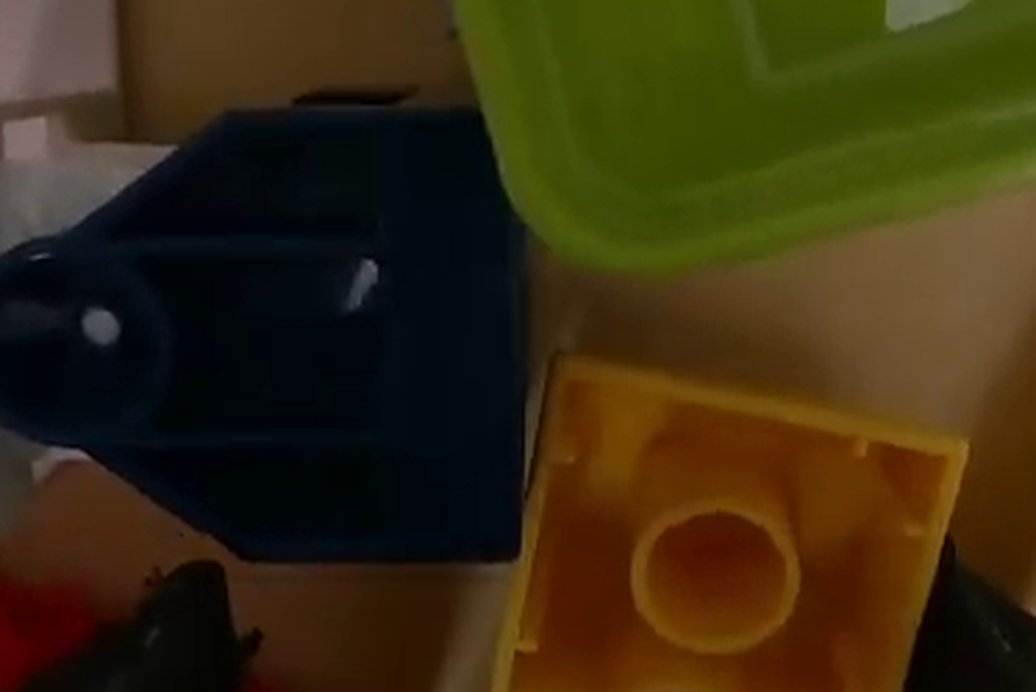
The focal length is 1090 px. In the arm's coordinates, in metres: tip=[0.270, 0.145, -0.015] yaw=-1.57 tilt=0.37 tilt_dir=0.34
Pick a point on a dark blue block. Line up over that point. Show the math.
Dark blue block: pixel (276, 334)
Spot straight below the gripper: (568, 626)
Error right in the image ≈ -0.018 m
Error up in the image ≈ 0.029 m
Image right, in the arm's axes = (cos(yaw), sin(yaw)) = (cos(-1.57), sin(-1.57)) = (0.001, -1.000)
Image up, in the arm's axes = (-sin(yaw), cos(yaw)) = (1.000, 0.001)
Move = error right × image right + error up × image up = -0.018 × (0.001, -1.000) + 0.029 × (1.000, 0.001) = (0.029, 0.018) m
Goal = tip + move = (0.270, 0.145) + (0.029, 0.018) = (0.299, 0.163) m
Length of the move = √(0.029² + 0.018²) = 0.034 m
Lined up before the move (within 0.02 m)? 0.034 ≥ 0.02, so no
